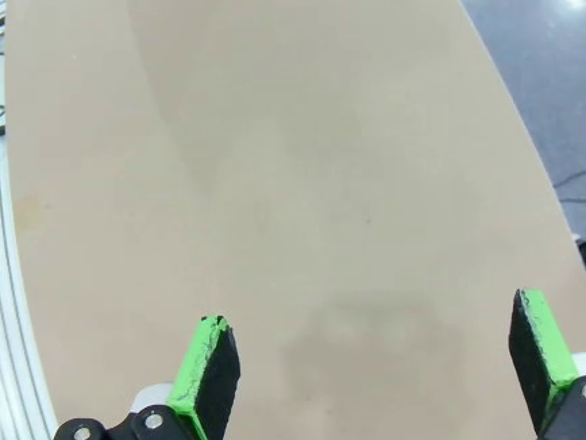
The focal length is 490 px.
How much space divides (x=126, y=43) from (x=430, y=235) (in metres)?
0.426

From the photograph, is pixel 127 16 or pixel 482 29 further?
pixel 482 29

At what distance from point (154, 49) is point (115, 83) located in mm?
63

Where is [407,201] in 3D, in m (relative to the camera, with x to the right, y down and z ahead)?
(0.117, -0.018, 0.492)

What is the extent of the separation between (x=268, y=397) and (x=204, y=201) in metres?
0.209

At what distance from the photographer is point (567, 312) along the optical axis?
453mm

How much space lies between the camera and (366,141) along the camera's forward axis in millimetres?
509

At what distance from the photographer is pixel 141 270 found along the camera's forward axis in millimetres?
495

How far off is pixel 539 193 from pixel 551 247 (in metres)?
0.061

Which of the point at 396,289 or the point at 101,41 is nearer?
the point at 396,289

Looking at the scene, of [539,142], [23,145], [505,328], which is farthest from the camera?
[539,142]

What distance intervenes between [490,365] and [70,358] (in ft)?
1.433

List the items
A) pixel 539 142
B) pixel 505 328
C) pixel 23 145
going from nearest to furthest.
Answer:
pixel 505 328, pixel 23 145, pixel 539 142

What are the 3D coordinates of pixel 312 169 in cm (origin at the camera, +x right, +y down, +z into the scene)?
(2.0, -5.2, 50.6)

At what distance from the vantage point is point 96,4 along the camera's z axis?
57.6 cm

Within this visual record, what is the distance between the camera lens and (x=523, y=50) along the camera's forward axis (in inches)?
58.56

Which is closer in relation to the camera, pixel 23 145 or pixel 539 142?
pixel 23 145

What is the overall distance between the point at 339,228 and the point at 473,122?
0.627ft

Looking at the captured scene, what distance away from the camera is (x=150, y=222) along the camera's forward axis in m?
0.506

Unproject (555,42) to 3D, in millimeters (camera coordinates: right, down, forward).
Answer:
(934, -625, 1488)

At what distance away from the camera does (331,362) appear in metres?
0.463

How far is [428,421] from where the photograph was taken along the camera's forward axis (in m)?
0.442

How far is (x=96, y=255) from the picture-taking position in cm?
50.2
